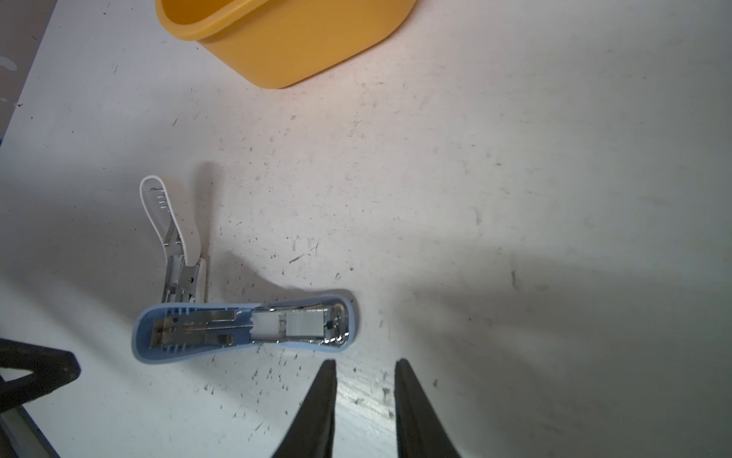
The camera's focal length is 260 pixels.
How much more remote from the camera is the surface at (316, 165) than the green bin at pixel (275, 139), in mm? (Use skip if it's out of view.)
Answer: skip
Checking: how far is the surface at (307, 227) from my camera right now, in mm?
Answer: 163 mm
